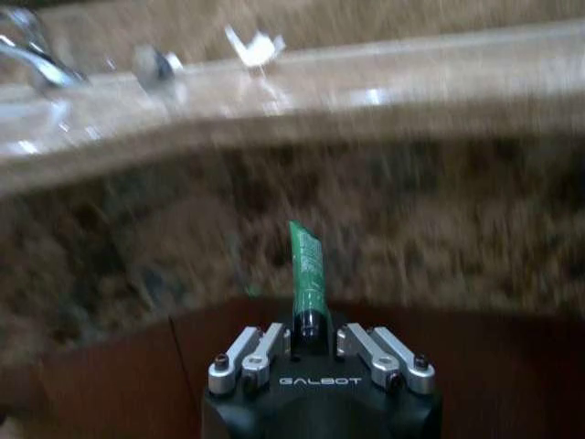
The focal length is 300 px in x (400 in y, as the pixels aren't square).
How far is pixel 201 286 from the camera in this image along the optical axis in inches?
15.34
